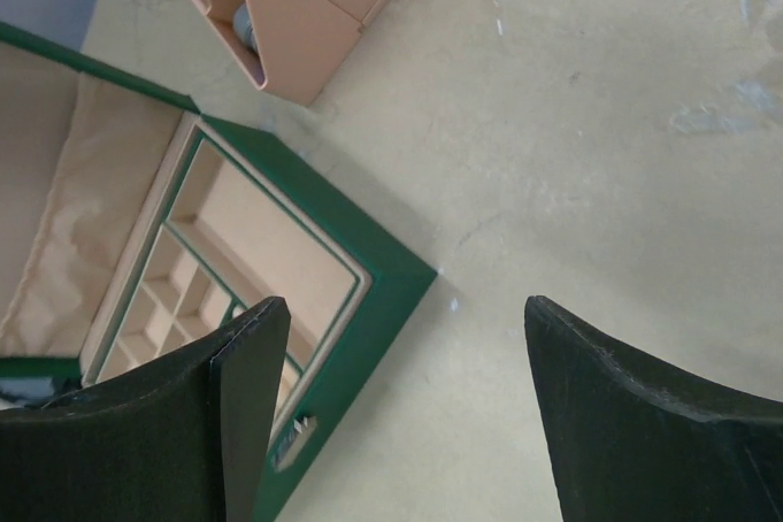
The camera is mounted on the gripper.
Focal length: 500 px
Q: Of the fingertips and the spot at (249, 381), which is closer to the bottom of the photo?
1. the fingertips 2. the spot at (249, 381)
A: 2
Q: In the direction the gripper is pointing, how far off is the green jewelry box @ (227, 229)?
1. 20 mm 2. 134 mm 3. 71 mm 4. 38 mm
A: 2
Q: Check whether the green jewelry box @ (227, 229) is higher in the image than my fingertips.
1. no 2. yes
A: 2
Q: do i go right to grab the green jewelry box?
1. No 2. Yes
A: 1
